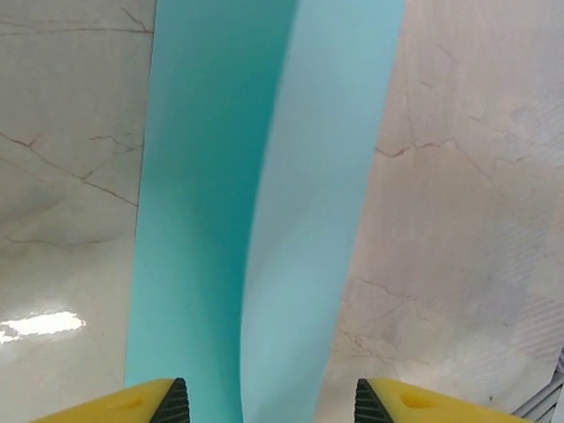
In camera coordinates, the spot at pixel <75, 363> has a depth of 122 mm.
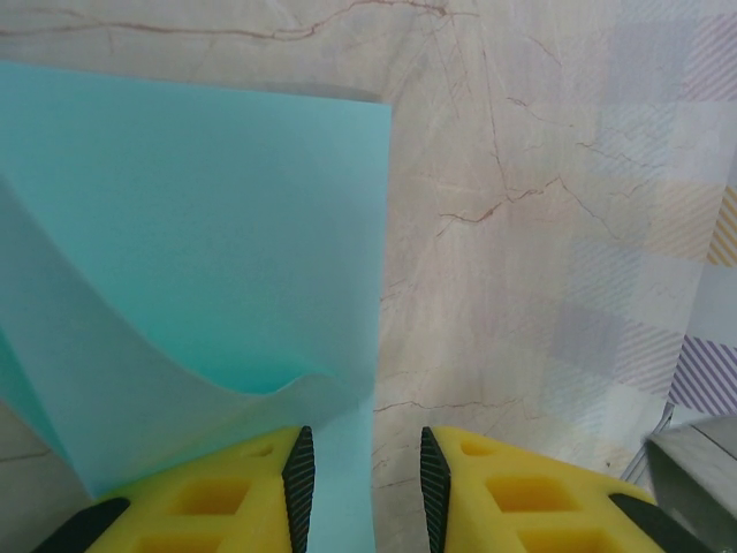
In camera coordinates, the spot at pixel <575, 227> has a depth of 179 mm.
